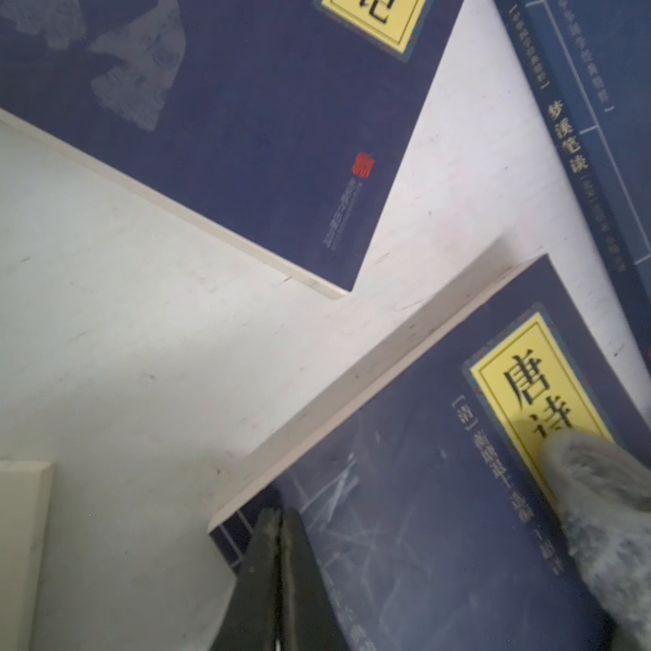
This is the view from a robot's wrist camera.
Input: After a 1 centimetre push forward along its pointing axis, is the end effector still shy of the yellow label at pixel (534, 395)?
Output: yes
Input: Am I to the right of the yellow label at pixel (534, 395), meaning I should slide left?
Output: no
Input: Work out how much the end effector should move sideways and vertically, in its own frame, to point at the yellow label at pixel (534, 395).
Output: 0.075 m to the right and 0.021 m up
